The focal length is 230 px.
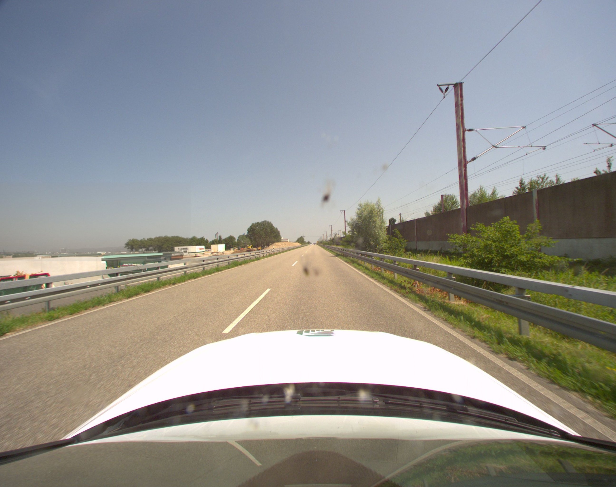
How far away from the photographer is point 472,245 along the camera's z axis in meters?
8.77

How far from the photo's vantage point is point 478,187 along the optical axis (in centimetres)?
5659

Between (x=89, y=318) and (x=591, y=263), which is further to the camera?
(x=591, y=263)

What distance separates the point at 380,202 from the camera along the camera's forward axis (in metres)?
23.6

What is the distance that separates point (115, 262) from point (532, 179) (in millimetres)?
71857

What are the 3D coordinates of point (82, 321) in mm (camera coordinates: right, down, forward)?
(-4751, 1622, 4754)

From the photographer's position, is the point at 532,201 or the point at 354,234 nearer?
the point at 532,201

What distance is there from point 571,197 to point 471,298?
8852mm

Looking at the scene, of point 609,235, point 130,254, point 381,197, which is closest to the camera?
point 609,235

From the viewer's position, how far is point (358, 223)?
83.8 ft

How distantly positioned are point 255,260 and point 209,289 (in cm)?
1387

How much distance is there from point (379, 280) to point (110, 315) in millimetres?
8193

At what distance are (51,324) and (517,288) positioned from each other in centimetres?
876

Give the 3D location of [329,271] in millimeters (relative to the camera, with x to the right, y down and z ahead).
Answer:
(927, 1535, 12107)

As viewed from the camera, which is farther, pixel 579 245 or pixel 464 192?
pixel 464 192

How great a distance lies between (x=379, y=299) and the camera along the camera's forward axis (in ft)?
19.9

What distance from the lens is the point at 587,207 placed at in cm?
856

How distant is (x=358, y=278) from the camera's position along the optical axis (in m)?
9.66

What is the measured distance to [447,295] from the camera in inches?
238

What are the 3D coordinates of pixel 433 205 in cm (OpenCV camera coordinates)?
(3904, -1160, 7431)

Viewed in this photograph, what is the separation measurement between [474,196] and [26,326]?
7160 centimetres

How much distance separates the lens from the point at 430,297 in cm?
606

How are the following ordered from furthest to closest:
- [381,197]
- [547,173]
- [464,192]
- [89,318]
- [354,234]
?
[547,173]
[354,234]
[381,197]
[464,192]
[89,318]
